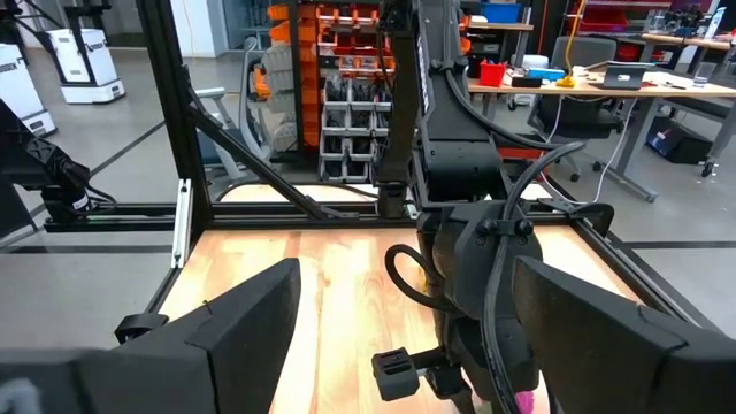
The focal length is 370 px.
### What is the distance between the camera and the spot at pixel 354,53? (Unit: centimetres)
It's 214.0 centimetres away.

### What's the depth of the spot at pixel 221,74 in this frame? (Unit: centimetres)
I'd say 425.9 centimetres.

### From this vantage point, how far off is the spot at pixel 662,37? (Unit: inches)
That's 130.8 inches.

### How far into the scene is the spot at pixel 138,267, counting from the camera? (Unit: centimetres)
The camera is 183.2 centimetres from the spot at pixel 138,267.

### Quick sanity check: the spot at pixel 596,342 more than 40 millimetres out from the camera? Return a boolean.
true

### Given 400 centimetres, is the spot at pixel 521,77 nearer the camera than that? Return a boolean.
true

